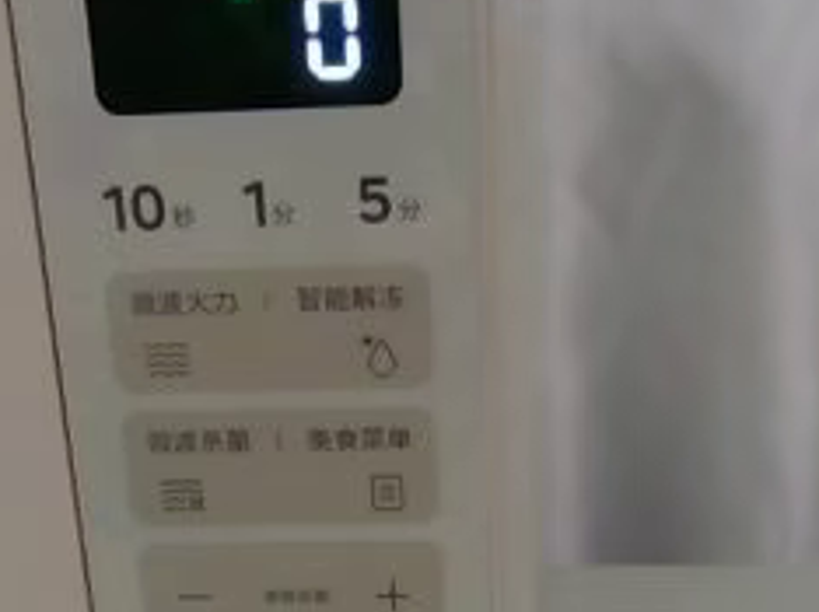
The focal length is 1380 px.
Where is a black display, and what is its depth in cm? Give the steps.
Pixel: (225, 33)
Edge pixels: (94, 42), (398, 30)
Span in the image = √((398 - 94)² + (42 - 30)²) = 304 px
Actual span ≈ 5.1 cm
Distance = focal length × actual span / span in the image = 1380 × 5.1 / 304 = 23.2 cm
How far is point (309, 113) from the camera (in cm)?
23.4
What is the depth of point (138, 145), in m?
0.24
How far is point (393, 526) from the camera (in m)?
0.26
